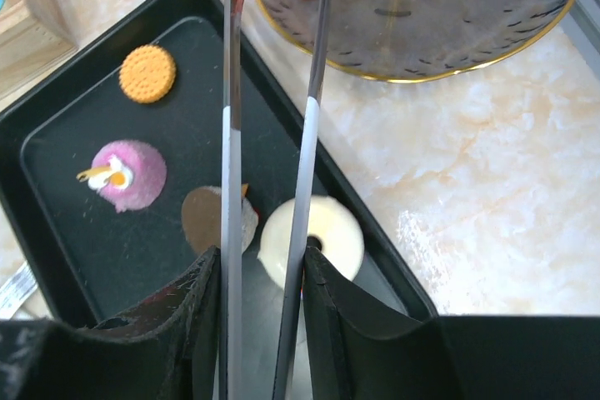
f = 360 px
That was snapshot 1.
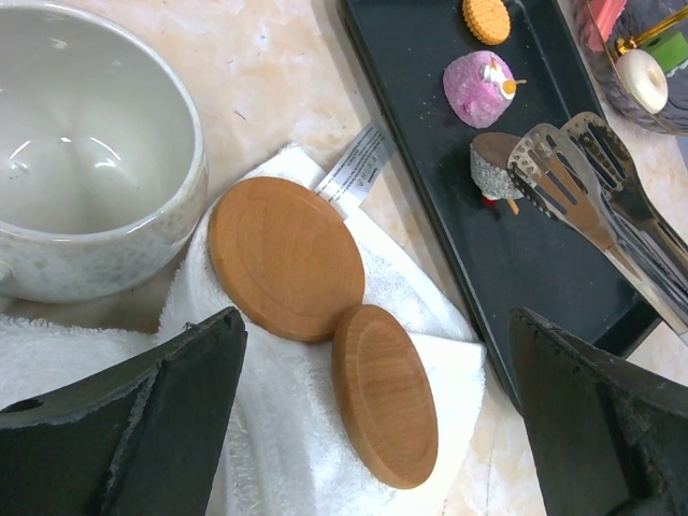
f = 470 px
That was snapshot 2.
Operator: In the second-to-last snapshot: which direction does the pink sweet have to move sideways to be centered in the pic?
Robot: Right.
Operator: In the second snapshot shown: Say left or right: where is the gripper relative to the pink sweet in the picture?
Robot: Left.
